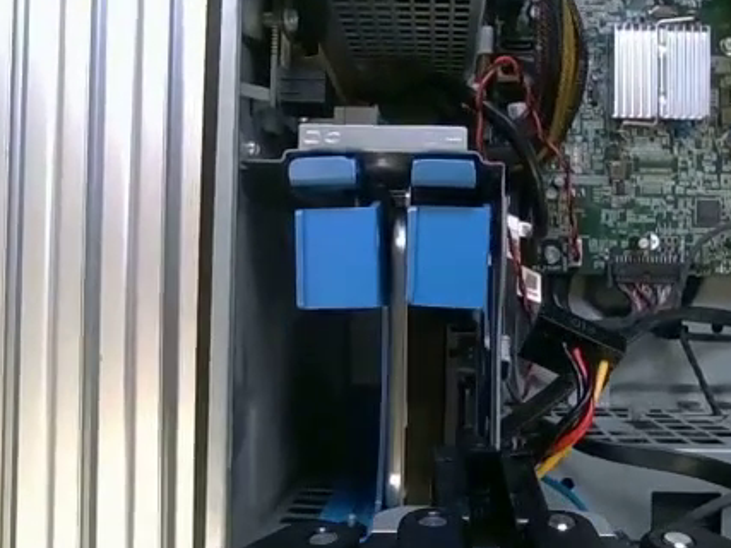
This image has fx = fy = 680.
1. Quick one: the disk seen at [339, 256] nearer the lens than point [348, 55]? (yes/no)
Yes.
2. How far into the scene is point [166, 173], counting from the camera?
Its depth is about 13.5 in.
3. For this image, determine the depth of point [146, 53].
Maybe 13.6 in.
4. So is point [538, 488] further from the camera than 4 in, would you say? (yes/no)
Yes.
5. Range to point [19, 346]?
Its depth is about 13.6 in.
